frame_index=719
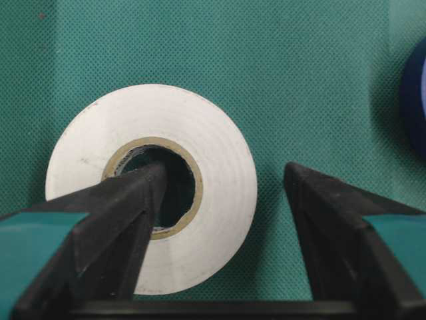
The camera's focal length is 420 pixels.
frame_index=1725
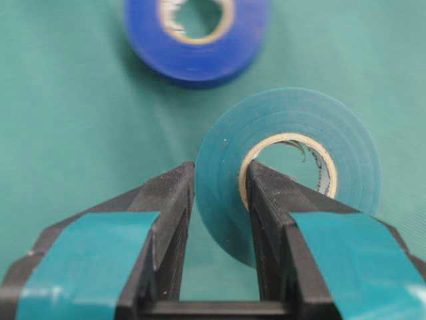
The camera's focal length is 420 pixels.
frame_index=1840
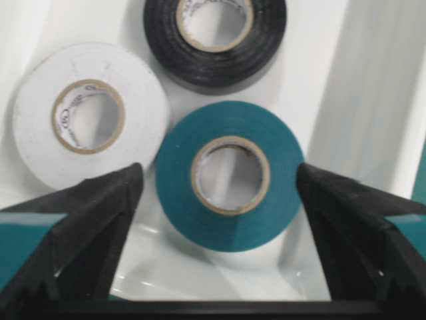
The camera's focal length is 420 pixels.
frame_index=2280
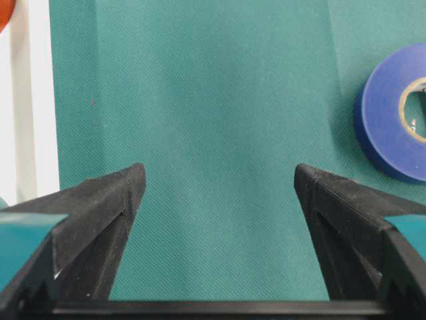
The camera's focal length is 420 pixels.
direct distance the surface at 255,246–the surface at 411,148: 3.8 inches
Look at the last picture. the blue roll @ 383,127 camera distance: 8.6 inches
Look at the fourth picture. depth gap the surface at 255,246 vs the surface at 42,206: 4.7 inches
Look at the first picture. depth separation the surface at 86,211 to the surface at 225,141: 1.7 inches
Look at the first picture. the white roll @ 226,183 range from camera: 6.0 inches
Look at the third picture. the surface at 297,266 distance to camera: 8.2 inches
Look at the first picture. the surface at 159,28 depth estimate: 6.9 inches
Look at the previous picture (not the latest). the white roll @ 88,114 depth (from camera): 8.9 inches
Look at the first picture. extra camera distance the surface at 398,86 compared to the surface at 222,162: 1.0 inches
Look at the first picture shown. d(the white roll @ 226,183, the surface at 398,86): 3.4 inches
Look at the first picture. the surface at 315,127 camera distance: 6.9 inches
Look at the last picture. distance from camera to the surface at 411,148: 8.5 inches
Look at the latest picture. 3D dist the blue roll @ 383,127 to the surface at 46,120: 6.7 inches
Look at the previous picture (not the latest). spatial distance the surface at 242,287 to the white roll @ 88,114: 4.7 inches
